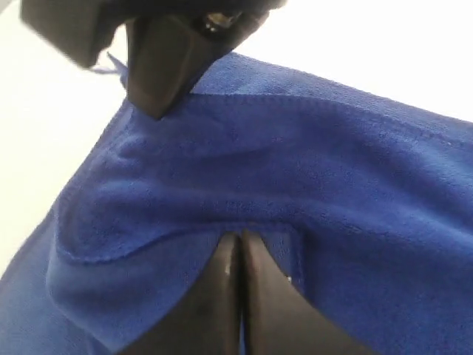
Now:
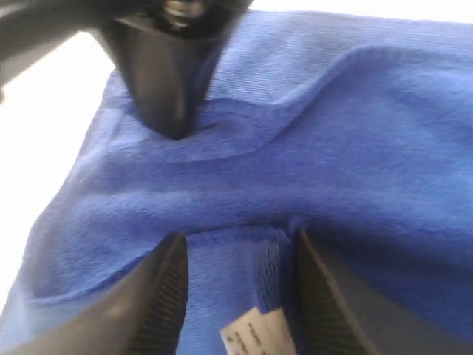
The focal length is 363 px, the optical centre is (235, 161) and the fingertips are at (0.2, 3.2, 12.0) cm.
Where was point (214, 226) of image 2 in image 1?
[223, 218]
